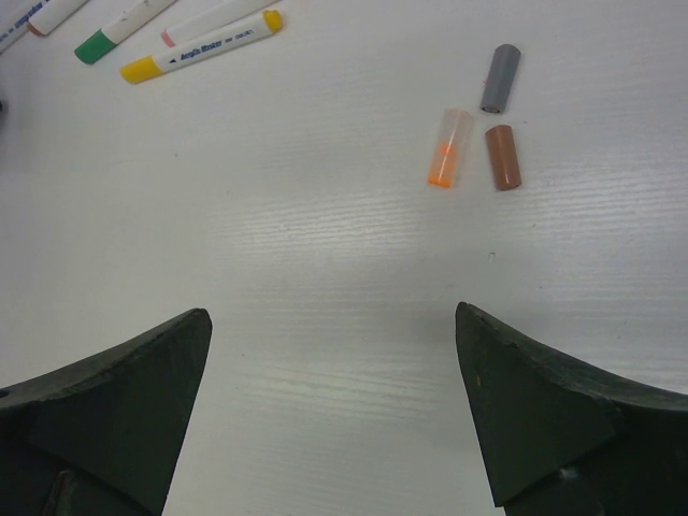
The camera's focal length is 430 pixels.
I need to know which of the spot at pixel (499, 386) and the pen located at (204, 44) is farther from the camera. The pen located at (204, 44)
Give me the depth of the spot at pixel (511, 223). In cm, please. 21.4 cm
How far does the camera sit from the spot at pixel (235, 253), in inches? 10.6 in
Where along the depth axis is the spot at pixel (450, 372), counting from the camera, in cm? 22.6 cm
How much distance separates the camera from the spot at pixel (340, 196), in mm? 245 mm
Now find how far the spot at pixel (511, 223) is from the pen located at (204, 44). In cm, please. 21.5 cm
